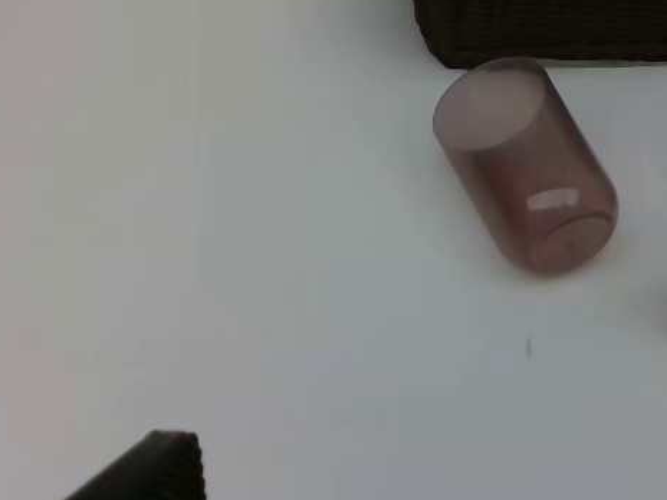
Suppose the cup seen at (526, 165) gets nudged to the left in the picture; would it end up more centred?
Answer:
Yes.
Before grasping, the arm should get the cup seen at (526, 165) into the image centre. Should the camera yaw right or left?
Answer:
Right.
